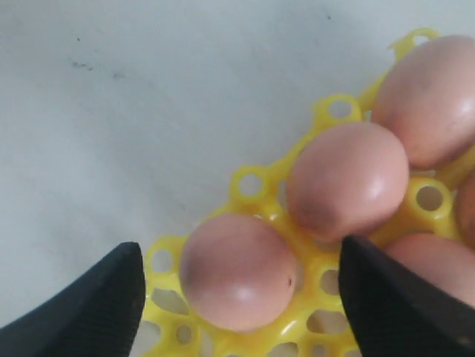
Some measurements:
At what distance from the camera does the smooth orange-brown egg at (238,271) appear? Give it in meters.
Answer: About 0.123 meters from the camera.
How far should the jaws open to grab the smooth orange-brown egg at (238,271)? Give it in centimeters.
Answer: That'd be about 4.1 centimeters.
